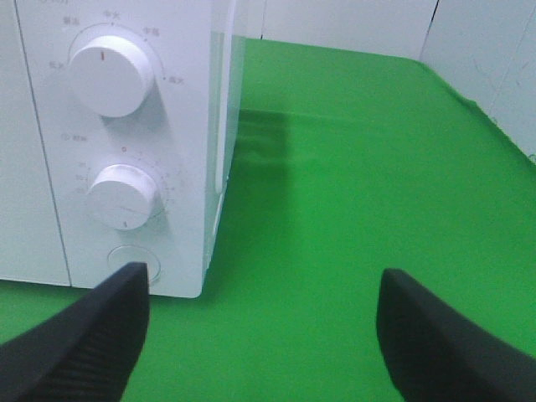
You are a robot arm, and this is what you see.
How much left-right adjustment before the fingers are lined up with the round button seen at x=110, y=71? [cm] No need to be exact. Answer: Left 7 cm.
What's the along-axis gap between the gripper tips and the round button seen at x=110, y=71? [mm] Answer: Around 109 mm.
